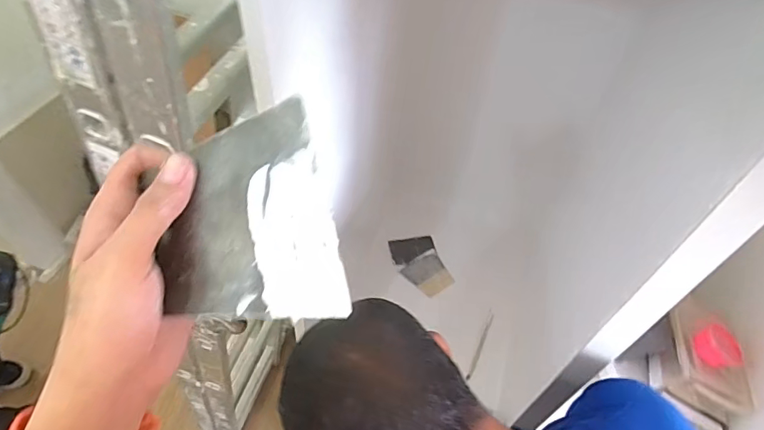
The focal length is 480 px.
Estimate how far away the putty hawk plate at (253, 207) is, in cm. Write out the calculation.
Endpoints: (291, 96), (291, 319)
Actual size: about 11.1 cm
Apparent size = 319 - 96 = 223 px
Distance from the camera = focal length * actual size / apparent size = 480 * 11.1 / 223 = 23.9 cm
